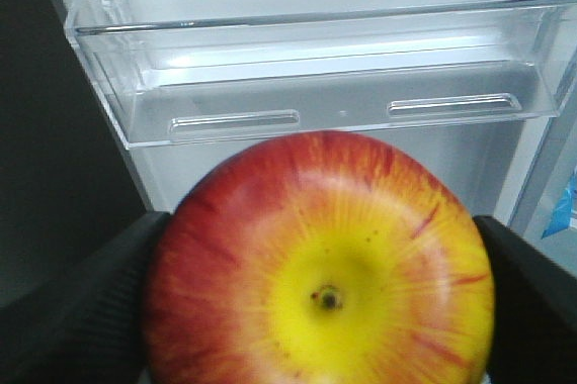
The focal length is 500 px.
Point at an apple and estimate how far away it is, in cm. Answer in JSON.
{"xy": [320, 262], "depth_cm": 9.5}
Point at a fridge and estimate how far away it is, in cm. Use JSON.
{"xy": [464, 32], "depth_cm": 35.5}
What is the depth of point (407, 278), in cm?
9.3
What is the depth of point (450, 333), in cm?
9.1
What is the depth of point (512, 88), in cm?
32.3
